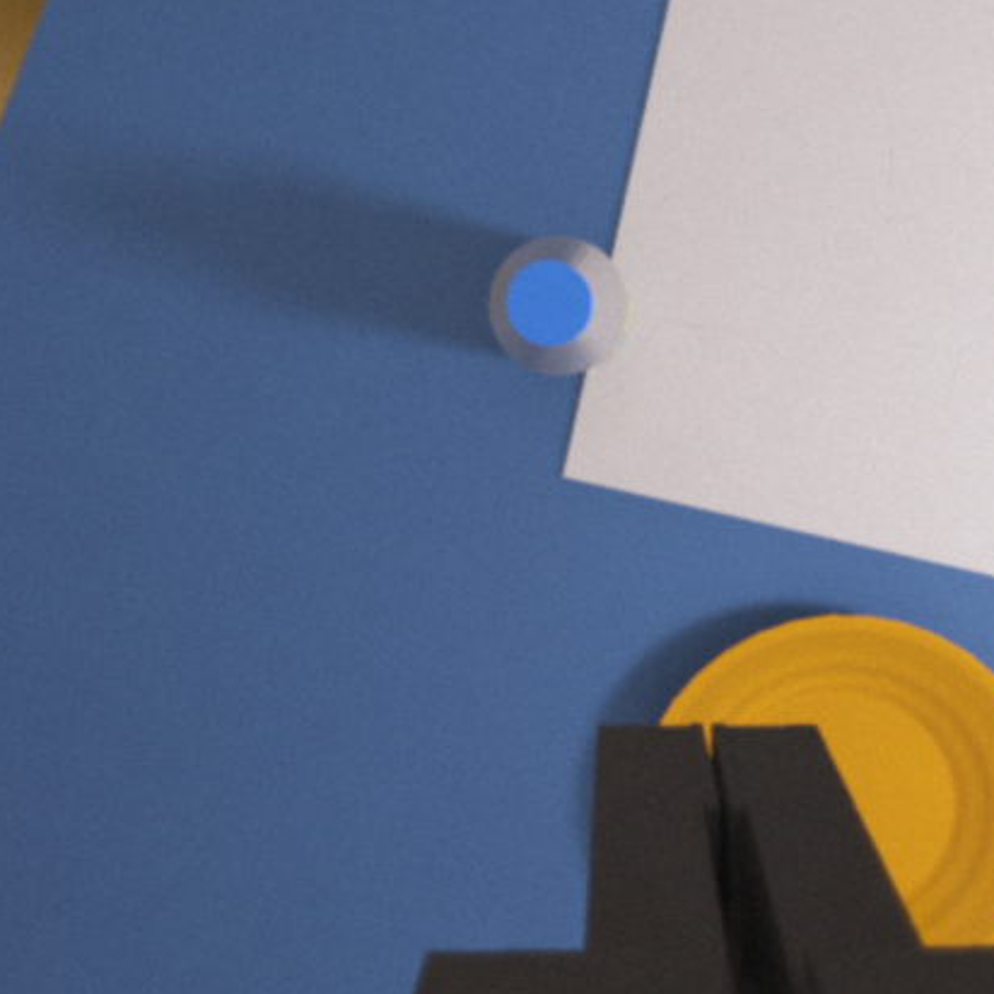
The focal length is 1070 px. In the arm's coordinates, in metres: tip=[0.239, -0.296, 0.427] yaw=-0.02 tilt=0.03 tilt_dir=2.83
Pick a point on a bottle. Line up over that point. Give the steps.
Bottle: pixel (560, 307)
Going straight down, the gripper lands at: (671, 461)
Offset right in the picture ≈ -0.040 m
Offset up in the picture ≈ 0.067 m
Picture right, in the arm's axes = (cos(yaw), sin(yaw)) = (cos(-0.02), sin(-0.02)) = (1.000, -0.020)
Picture up, in the arm's axes = (-sin(yaw), cos(yaw)) = (0.020, 1.000)
Move = offset right · picture right + offset up · picture up = -0.040 · (1.000, -0.020) + 0.067 · (0.020, 1.000) = (-0.039, 0.068) m
Goal = tip + move = (0.239, -0.296) + (-0.039, 0.068) = (0.200, -0.228) m
Length of the move = √((-0.039)² + 0.068²) = 0.078 m
Lined up to begin with (within 0.02 m)? 0.078 ≥ 0.02, so no
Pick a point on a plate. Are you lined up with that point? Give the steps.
Plate: pixel (905, 758)
Going straight down, the gripper lands at: (671, 461)
Offset right in the picture ≈ 0.110 m
Offset up in the picture ≈ -0.140 m
Picture right, in the arm's axes = (cos(yaw), sin(yaw)) = (cos(-0.02), sin(-0.02)) = (1.000, -0.020)
Picture up, in the arm's axes = (-sin(yaw), cos(yaw)) = (0.020, 1.000)
Move = offset right · picture right + offset up · picture up = 0.110 · (1.000, -0.020) + (-0.140) · (0.020, 1.000) = (0.107, -0.142) m
Goal = tip + move = (0.239, -0.296) + (0.107, -0.142) = (0.346, -0.438) m
Length of the move = √(0.107² + (-0.142)²) = 0.178 m
Lined up (within 0.02 m)? 0.178 ≥ 0.02, so no
